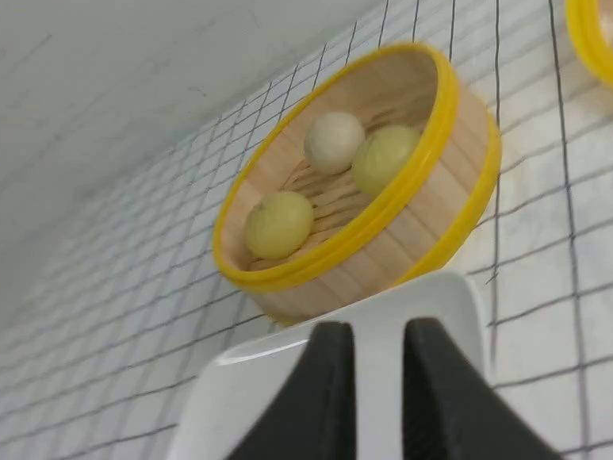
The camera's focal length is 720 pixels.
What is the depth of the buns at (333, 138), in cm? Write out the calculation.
Real size ≈ 4.7 cm
Edges: (315, 170), (349, 113)
Size in pixels = √((349 − 315)² + (170 − 113)²) = 66 px
Depth = focal length × real size / size in pixels = 720 × 4.7 / 66 = 51.3 cm
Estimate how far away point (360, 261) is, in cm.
41.1
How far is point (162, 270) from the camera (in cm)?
69.5
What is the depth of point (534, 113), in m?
0.458
